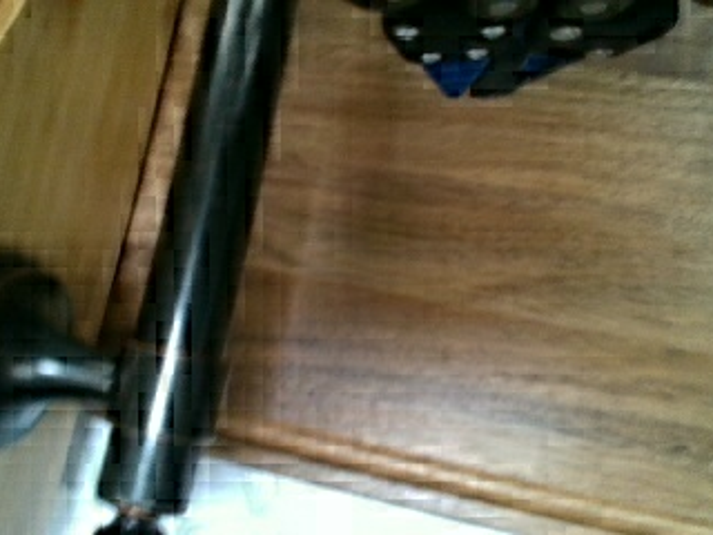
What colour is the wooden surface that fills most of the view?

Brown

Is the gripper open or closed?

It can't be told for certain, because only a small part of what may be the gripper shows at the top edge.

For this image, determine the depth of the spot at <199, 257>.

157mm from the camera.

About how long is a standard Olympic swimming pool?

A standard Olympic swimming pool is 50 metres long.

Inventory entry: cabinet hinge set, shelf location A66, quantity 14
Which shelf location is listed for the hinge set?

A66

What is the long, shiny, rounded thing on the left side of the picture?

It looks like a bar handle mounted on a wooden panel.

